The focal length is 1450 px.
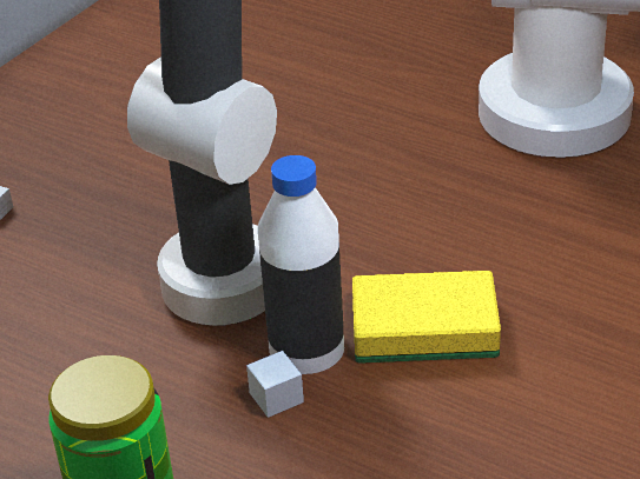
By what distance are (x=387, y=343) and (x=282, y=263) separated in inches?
4.34

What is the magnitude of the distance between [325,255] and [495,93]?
1.131ft

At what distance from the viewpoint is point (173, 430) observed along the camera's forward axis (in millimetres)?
1027

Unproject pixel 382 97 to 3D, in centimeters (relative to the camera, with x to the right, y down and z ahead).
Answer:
(5.8, -13.2, 134.7)

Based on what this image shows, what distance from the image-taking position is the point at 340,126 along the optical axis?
1313mm

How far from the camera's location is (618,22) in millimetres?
1433

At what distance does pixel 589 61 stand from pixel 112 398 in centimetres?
55.1

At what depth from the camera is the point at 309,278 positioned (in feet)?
3.306

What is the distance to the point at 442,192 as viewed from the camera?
4.030ft

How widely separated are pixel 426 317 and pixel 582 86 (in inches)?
11.93

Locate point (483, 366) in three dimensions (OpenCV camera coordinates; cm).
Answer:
(12.0, 9.3, 106.0)

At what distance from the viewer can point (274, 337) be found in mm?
1056

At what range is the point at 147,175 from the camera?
4.157ft

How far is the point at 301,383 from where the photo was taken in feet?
3.373

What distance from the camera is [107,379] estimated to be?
0.911 metres

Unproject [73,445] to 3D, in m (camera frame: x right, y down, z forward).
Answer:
(-0.150, 0.126, 0.894)
